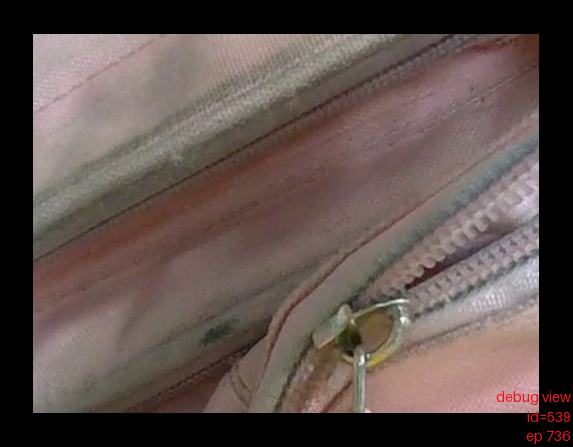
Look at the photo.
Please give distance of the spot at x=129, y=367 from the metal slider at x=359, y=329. 5.2 centimeters
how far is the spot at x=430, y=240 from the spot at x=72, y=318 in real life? 8.3 centimeters
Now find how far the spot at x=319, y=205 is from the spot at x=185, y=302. 3.0 centimeters
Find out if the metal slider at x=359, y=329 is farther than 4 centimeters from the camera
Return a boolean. true
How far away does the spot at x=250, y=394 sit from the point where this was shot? 10.0 centimeters
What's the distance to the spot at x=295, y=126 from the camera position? 12.1 centimeters
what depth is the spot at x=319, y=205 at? 11.5 centimeters
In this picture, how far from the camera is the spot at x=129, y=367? 11.8 centimeters
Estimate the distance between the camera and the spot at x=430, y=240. 8.5 centimeters
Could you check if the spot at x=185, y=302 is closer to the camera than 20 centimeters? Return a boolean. true
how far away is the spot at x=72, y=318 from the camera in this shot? 13.5 centimeters
